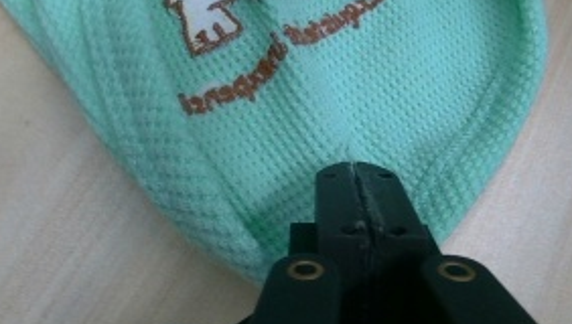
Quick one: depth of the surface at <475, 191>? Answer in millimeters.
115mm
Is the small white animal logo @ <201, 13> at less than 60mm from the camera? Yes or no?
No
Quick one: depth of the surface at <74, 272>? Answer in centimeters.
10cm
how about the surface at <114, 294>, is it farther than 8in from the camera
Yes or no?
No
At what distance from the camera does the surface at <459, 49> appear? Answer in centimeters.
13cm
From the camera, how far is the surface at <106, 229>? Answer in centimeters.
11cm
